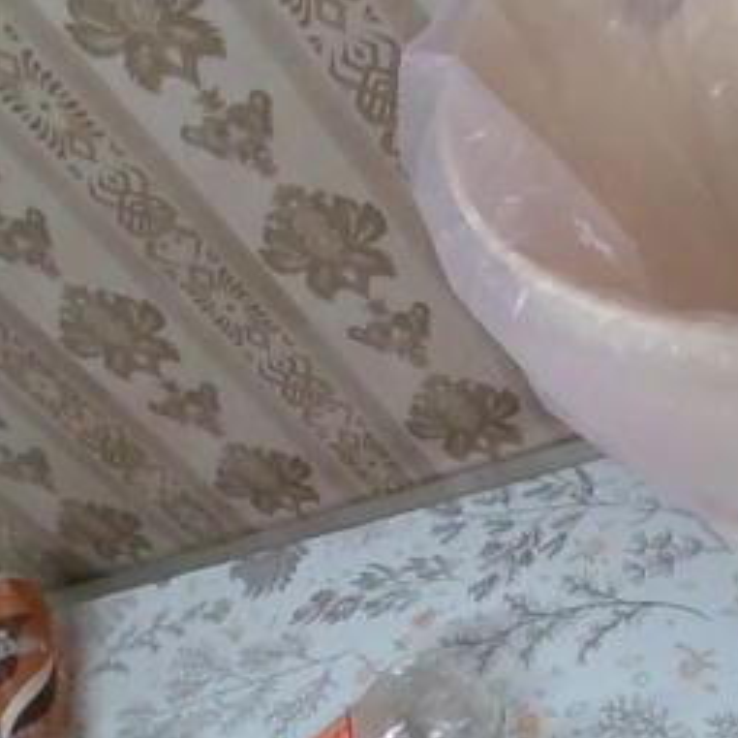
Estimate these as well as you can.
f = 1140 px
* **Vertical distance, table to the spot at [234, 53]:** 10.2 inches
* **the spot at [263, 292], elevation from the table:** 5.7 inches
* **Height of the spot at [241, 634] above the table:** 0.0 inches
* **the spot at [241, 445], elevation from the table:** 2.1 inches
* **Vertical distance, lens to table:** 16.4 inches
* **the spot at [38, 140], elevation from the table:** 10.5 inches
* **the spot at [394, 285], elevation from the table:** 4.7 inches
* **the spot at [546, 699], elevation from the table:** 0.0 inches
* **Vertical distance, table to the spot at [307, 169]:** 7.7 inches
